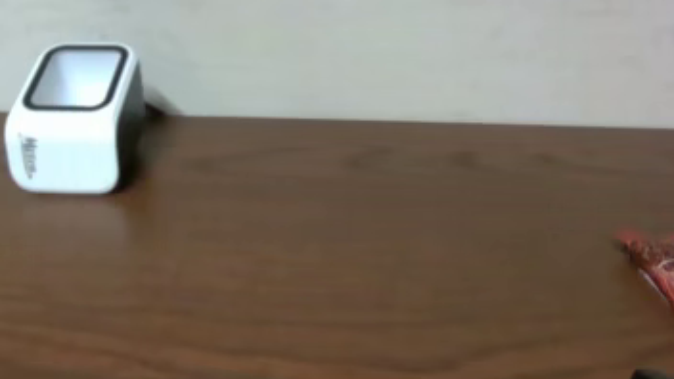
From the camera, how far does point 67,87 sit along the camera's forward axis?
0.480m

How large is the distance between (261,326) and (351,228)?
120mm

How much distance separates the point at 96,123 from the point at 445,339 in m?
0.286

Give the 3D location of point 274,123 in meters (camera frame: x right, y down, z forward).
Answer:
(-0.062, -0.064, 0.608)

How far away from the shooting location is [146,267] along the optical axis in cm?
40.1

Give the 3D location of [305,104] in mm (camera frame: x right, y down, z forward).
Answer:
(-31, -81, 598)

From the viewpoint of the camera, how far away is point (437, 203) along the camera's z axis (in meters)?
0.484

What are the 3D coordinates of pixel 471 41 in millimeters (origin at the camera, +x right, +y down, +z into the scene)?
(118, -131, 564)

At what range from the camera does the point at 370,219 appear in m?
0.461

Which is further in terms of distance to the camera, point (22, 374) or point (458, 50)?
point (458, 50)

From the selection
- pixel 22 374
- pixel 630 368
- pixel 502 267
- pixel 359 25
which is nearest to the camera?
pixel 22 374

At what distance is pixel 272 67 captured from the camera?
1.906ft

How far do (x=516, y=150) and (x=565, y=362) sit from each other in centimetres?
26.4

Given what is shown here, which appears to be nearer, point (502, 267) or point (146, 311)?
point (146, 311)

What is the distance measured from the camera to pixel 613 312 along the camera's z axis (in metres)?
0.380

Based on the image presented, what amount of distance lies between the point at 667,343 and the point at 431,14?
0.325m

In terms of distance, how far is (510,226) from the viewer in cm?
46.0

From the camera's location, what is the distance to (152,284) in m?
0.385

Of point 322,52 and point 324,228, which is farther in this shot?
point 322,52

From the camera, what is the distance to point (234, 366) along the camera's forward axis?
328 millimetres

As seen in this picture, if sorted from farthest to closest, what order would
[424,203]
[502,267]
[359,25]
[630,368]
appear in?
1. [359,25]
2. [424,203]
3. [502,267]
4. [630,368]

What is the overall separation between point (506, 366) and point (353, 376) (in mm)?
83
